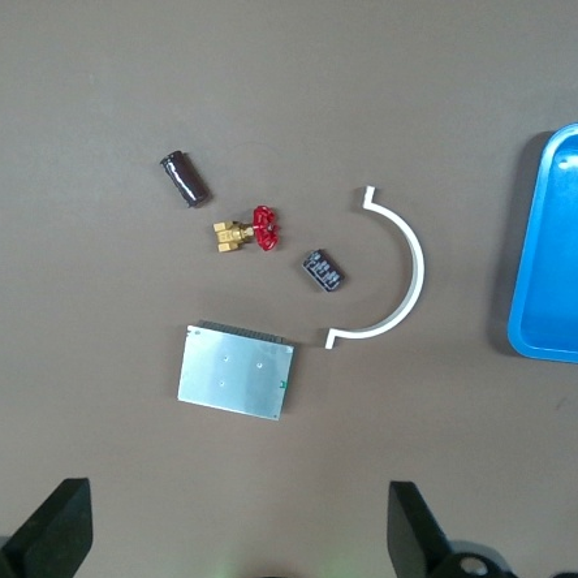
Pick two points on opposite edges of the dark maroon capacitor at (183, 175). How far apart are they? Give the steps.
True size: about 6.4 cm
Edge pixels: (169, 154), (201, 201)
Size in the image = sqrt((201 - 169)^2 + (201 - 154)^2) = 57 px
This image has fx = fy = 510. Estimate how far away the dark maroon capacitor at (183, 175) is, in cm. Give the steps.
Distance from the camera = focal length * true size / size in the image = 510 * 6.4 / 57 = 57.3 cm
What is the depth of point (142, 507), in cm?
70.5
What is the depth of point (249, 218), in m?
0.611
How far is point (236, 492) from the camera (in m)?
0.690
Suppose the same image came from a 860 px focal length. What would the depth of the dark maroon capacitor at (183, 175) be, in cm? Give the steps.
Distance from the camera = focal length * true size / size in the image = 860 * 6.4 / 57 = 96.6 cm
